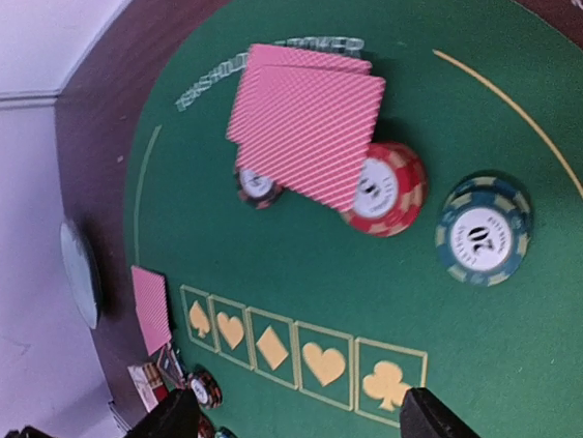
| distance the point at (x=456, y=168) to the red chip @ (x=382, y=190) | 3.4 centimeters |
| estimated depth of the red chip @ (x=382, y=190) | 15.1 centimeters |
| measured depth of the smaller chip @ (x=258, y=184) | 21.0 centimeters |
